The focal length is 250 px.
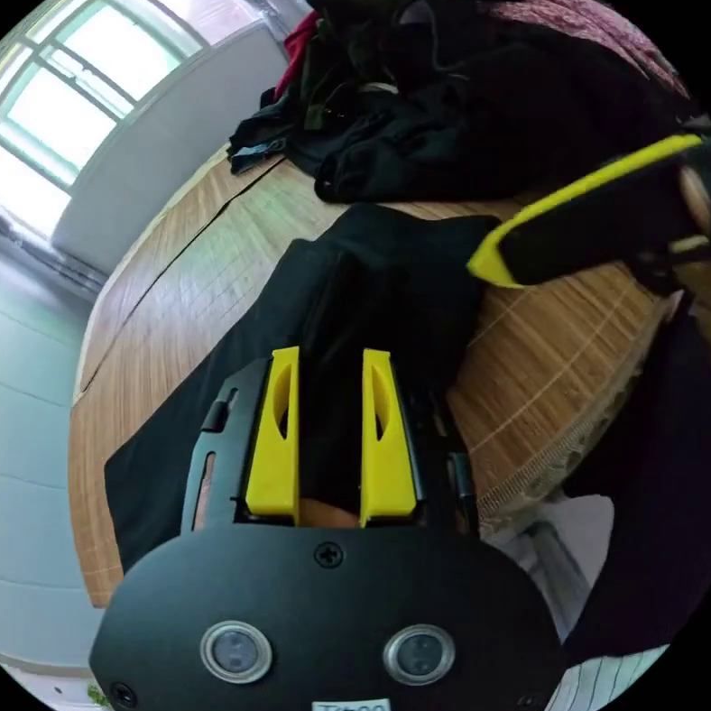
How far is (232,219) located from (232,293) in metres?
0.28

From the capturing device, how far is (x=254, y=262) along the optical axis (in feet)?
1.42

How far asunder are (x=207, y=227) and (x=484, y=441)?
808mm

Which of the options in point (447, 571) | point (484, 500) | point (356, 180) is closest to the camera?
point (447, 571)

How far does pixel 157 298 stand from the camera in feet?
1.90

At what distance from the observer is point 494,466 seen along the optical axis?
187mm

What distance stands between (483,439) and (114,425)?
31.71 inches

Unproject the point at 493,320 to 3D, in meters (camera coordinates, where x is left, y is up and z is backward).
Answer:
(-0.135, 0.034, -0.229)

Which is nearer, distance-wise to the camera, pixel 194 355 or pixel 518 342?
pixel 518 342

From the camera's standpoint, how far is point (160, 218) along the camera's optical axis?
1.02 metres

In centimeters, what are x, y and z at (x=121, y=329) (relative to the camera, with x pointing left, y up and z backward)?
(82.0, 9.4, -65.5)

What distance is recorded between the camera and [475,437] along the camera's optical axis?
0.20 m

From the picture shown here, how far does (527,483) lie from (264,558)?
0.22 m

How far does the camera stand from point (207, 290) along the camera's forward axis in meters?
0.47

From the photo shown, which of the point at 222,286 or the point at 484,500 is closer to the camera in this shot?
the point at 484,500

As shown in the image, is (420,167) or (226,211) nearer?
(420,167)

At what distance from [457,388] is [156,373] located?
0.57 m

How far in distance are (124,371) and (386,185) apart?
0.79 meters

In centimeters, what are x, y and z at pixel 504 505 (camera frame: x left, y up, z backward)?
(-12.8, -12.4, -17.3)

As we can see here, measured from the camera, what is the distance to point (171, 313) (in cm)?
50.1

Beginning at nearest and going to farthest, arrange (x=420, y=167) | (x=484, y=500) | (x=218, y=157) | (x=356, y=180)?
(x=484, y=500) < (x=420, y=167) < (x=356, y=180) < (x=218, y=157)

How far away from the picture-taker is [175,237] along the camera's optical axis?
2.340ft

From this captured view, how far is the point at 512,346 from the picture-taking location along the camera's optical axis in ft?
0.71
